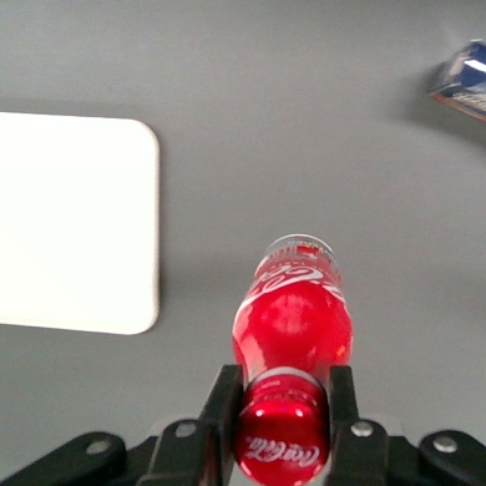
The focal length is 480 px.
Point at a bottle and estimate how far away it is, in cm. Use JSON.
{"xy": [292, 332], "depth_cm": 18.2}
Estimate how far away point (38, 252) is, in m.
0.603
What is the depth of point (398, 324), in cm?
59.5
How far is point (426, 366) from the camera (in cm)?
60.2
